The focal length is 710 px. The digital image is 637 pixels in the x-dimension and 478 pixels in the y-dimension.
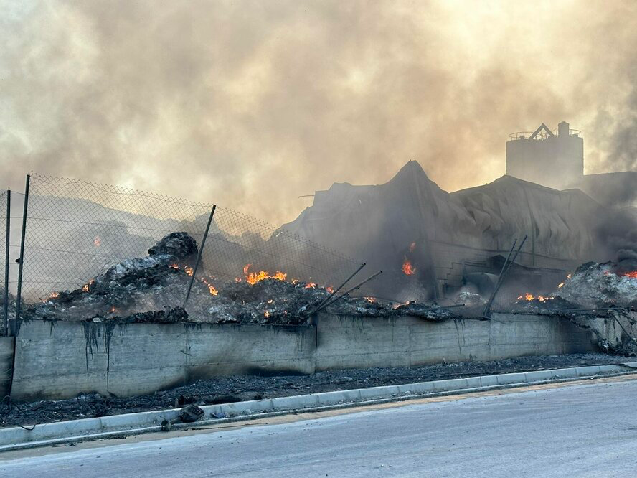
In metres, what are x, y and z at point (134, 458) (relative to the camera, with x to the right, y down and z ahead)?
(-1.68, 2.00, 6.47)

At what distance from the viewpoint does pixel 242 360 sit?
1140 cm

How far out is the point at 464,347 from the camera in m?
14.9

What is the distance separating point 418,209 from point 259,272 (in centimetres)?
982

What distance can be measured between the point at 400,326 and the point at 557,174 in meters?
53.7

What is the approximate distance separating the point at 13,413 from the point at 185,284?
6759 millimetres

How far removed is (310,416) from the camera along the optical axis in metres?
9.11

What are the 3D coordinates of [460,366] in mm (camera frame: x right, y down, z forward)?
(2846, 2558, 14227)

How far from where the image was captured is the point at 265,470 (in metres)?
5.80

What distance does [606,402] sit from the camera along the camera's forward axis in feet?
32.0

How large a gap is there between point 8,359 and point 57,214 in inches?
362

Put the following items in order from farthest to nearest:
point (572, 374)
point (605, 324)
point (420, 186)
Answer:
1. point (420, 186)
2. point (605, 324)
3. point (572, 374)

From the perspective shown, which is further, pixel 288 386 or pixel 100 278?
pixel 100 278

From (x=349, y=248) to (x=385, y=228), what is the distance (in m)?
1.59

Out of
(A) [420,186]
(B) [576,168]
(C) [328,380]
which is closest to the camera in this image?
(C) [328,380]

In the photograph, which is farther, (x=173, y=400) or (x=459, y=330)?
(x=459, y=330)

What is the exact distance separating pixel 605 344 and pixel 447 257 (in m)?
9.39

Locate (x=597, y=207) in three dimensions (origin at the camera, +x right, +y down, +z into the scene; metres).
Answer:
(14.65, -1.67, 37.12)

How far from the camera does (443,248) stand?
26.5 meters

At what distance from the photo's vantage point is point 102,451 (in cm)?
692

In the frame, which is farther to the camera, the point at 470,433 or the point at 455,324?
the point at 455,324

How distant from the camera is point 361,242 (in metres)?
25.6

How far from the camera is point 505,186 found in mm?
30781
